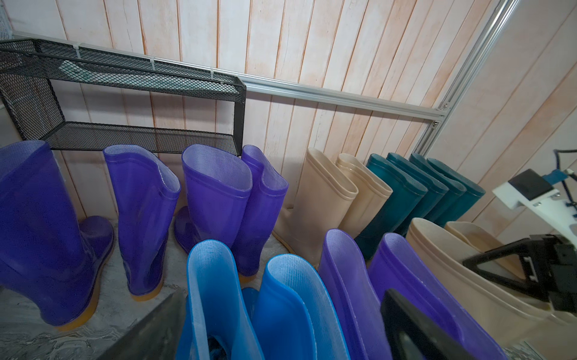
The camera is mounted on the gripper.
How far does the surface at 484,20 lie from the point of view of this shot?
~23.2 inches
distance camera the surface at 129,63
~14.1 inches
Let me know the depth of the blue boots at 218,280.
~8.5 inches
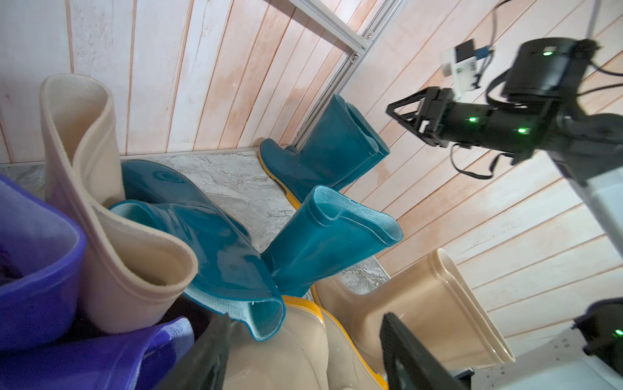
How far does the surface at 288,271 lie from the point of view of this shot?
~11.2 inches
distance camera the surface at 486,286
~24.9 inches
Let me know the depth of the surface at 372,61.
~26.0 inches
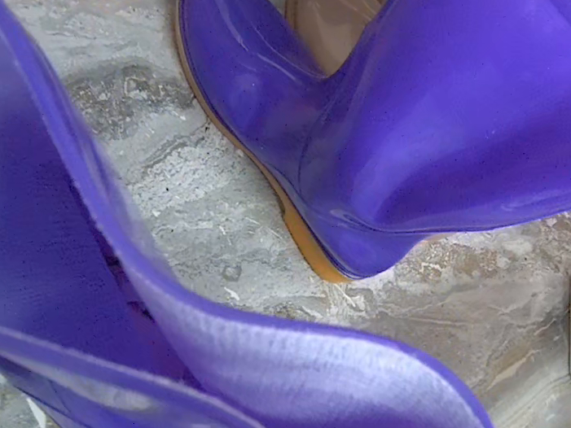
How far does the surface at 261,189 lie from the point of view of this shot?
~16.0 inches
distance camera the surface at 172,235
~14.6 inches
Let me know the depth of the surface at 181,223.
~14.8 inches
